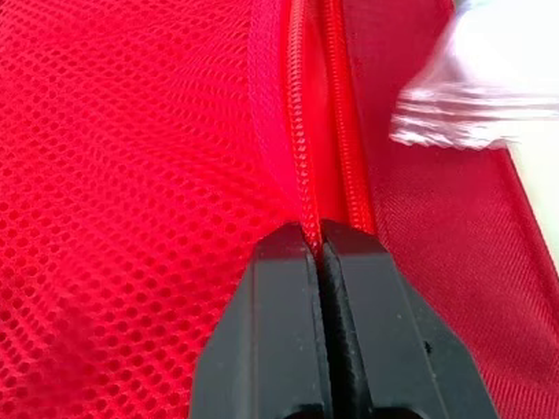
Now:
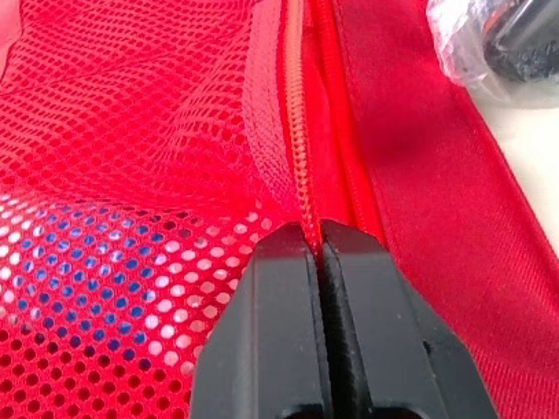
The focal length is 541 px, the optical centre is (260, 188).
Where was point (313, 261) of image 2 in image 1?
on the gripper
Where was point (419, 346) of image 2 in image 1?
on the gripper
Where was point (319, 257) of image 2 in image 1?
on the gripper
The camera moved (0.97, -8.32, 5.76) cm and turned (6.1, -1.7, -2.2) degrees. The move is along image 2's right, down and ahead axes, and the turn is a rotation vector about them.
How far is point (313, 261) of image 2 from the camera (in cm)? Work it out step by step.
In image 1: it moves with the camera, so can't triangulate
Depth ≈ 7.7 cm
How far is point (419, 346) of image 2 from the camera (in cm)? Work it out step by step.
In image 1: it moves with the camera, so can't triangulate
Depth ≈ 6.2 cm
